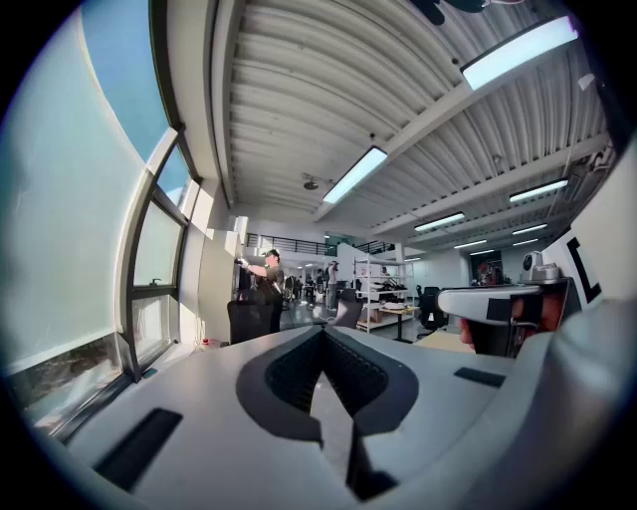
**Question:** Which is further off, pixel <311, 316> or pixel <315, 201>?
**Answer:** pixel <311, 316>

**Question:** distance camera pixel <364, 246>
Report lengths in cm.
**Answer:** 515 cm

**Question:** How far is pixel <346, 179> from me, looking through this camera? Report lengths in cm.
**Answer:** 173 cm

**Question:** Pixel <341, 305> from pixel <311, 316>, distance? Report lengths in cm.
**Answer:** 203 cm

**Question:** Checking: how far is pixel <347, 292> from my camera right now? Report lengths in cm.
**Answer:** 203 cm

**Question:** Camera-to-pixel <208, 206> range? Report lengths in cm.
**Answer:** 164 cm

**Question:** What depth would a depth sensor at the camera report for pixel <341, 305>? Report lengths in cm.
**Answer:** 208 cm

